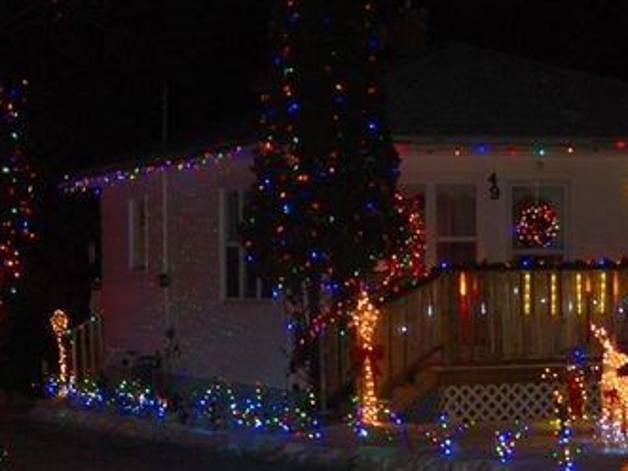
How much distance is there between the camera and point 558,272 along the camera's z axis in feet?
73.7

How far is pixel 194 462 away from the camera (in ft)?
66.0

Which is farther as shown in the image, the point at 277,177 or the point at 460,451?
the point at 277,177

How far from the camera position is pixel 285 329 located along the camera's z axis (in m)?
25.0

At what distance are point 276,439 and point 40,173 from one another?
251 inches

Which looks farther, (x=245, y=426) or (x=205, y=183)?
(x=205, y=183)

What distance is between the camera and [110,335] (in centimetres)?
3331

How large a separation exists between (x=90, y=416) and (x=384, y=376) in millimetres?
6621

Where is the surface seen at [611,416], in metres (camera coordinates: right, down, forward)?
(3.20, 1.95, 19.28)

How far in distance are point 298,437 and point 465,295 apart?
290 centimetres

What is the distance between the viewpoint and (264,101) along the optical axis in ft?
76.8

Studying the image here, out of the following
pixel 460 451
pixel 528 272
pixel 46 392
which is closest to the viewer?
pixel 460 451

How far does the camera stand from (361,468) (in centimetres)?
1878

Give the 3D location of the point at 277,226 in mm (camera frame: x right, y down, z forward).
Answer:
(-459, -108, 22904)

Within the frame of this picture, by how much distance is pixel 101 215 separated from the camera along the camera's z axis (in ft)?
113

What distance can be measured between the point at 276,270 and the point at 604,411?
5279 millimetres

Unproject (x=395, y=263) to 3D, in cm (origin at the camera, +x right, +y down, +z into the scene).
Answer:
(105, 36, 2326)

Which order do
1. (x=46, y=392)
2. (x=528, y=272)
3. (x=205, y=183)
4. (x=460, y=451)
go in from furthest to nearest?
(x=46, y=392) > (x=205, y=183) > (x=528, y=272) > (x=460, y=451)

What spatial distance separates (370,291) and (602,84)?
21.0 feet

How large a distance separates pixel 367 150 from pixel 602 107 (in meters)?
5.02

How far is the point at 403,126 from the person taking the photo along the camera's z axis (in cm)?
2415

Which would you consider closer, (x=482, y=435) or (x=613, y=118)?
(x=482, y=435)

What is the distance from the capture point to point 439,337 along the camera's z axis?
72.5 feet
